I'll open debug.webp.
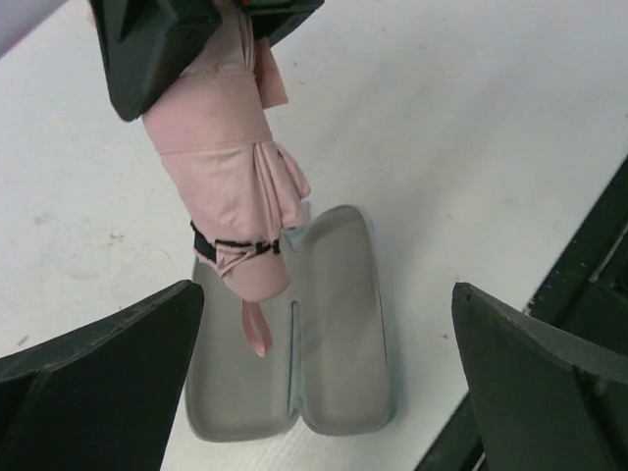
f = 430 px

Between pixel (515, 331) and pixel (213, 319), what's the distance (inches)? Around 12.9 in
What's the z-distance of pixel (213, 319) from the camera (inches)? Around 15.2 in
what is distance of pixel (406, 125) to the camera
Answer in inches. Around 16.5 in
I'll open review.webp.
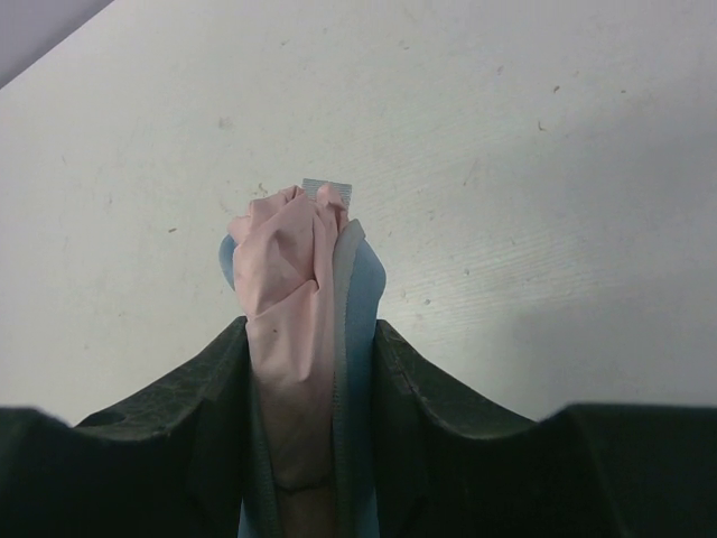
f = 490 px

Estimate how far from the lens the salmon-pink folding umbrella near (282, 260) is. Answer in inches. Around 4.4 in
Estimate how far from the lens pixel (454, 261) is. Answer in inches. Around 14.9 in
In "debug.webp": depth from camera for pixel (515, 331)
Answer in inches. Around 3.7 in
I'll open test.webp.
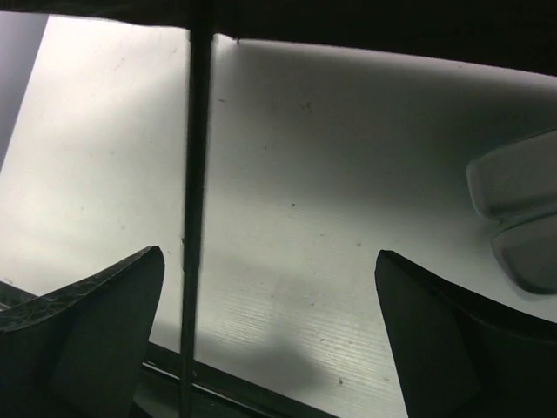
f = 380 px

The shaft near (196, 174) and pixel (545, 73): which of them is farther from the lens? The shaft near (196, 174)
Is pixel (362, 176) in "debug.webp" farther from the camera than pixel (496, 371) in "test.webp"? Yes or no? Yes
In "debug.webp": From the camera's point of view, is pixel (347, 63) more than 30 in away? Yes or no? No
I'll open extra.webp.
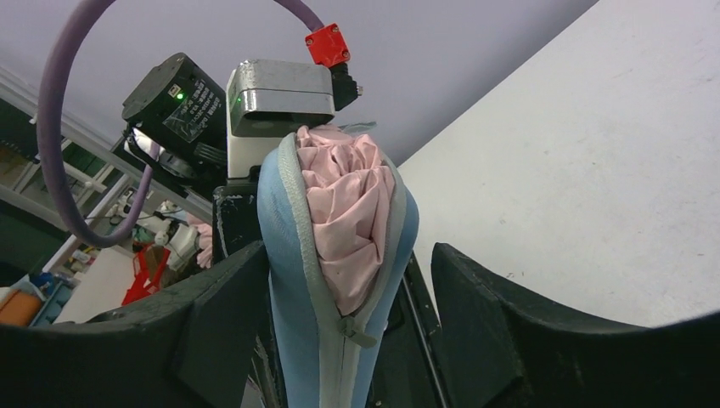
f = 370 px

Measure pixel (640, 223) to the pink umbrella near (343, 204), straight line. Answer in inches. Around 15.4 in
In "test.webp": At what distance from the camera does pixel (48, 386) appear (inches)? Around 2.8 in
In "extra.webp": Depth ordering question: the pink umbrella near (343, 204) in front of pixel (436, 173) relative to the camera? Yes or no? Yes
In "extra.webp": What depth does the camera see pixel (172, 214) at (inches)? Around 55.2 in
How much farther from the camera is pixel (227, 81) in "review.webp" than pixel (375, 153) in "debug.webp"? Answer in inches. 3.8 in
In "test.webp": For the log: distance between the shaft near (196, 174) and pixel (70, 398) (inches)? Around 18.1 in
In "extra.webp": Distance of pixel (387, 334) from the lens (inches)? Around 20.7 in
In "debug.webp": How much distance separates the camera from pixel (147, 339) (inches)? Around 4.4 in
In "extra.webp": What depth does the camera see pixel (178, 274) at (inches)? Around 71.1 in
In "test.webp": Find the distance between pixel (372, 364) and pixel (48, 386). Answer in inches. Around 15.8 in
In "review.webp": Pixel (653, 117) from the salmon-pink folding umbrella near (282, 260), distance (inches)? Around 12.5 in
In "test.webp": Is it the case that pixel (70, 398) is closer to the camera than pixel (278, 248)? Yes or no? Yes
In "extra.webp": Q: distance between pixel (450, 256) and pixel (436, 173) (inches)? Around 22.0 in
